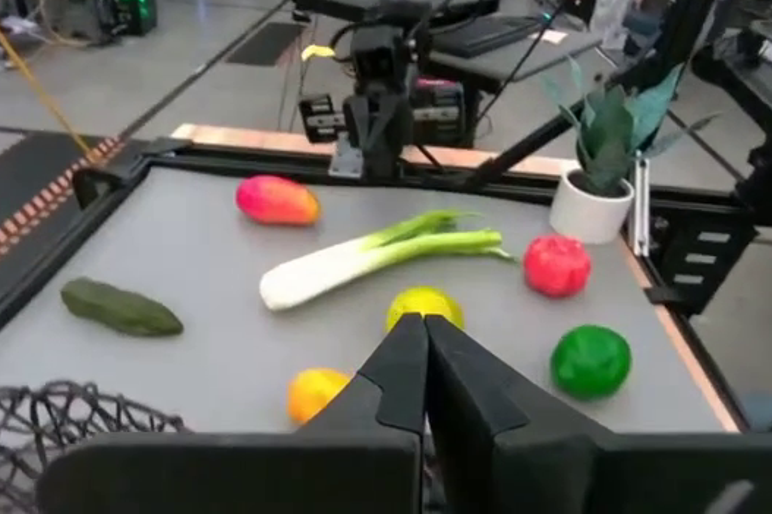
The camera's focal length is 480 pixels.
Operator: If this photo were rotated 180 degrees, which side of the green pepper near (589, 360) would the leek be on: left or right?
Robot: Right
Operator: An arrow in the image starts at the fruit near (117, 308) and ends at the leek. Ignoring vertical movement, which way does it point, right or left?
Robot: Right
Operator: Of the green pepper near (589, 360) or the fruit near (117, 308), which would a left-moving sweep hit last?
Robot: The fruit
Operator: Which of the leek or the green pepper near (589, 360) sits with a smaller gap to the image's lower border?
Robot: The green pepper
